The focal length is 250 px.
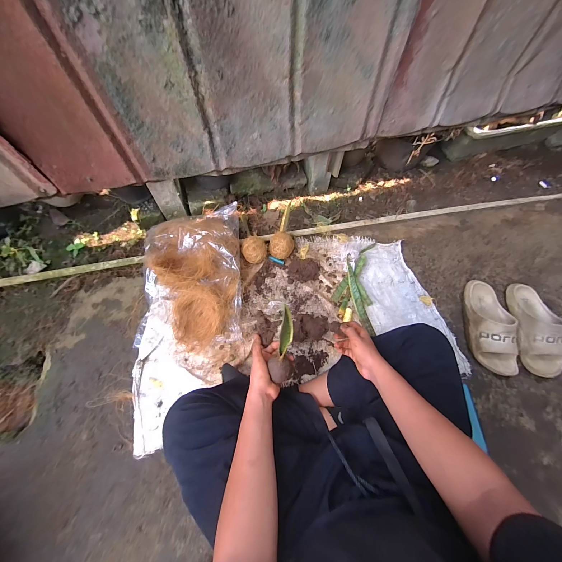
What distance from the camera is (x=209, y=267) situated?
0.738 metres

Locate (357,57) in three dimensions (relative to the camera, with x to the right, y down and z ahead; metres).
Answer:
(0.165, -0.480, 0.536)

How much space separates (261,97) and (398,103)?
0.365 meters

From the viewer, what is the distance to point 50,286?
782 millimetres

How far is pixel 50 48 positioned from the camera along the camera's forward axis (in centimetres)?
40.6

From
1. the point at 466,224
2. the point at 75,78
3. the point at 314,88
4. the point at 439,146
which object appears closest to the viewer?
the point at 75,78

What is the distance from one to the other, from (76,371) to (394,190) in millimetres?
1226

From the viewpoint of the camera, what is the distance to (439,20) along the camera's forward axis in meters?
0.515

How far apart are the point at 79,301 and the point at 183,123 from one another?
2.028 ft

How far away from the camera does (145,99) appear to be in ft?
1.658

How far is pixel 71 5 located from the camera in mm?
377

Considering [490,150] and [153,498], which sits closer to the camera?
[153,498]

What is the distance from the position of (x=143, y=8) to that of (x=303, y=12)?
0.880ft

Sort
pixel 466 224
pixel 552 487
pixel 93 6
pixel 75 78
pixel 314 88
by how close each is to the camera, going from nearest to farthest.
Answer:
pixel 93 6, pixel 75 78, pixel 314 88, pixel 552 487, pixel 466 224

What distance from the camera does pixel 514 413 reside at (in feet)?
2.348

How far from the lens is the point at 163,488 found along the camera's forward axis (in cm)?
58.8

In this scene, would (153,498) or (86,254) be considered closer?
(153,498)

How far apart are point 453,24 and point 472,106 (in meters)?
0.264

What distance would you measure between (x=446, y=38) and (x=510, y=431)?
1.003 meters

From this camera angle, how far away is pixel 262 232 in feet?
3.028

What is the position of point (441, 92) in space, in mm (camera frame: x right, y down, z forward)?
(419, -491, 650)

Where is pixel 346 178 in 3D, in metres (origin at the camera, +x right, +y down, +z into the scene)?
(0.252, -0.398, 0.966)
